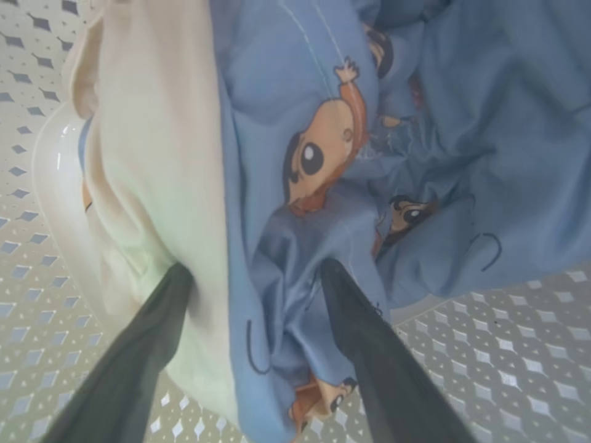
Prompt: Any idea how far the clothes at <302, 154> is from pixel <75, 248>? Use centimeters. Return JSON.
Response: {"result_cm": 14.0}

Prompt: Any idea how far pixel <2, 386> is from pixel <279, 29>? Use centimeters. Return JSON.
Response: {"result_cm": 16.1}

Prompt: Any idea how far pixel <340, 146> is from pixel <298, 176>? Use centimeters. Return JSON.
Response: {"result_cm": 1.6}

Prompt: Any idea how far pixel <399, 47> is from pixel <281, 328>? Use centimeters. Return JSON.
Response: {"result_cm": 9.7}

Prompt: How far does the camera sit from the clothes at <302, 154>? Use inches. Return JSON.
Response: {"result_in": 3.6}

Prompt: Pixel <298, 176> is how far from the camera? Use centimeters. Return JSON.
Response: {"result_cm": 9.2}

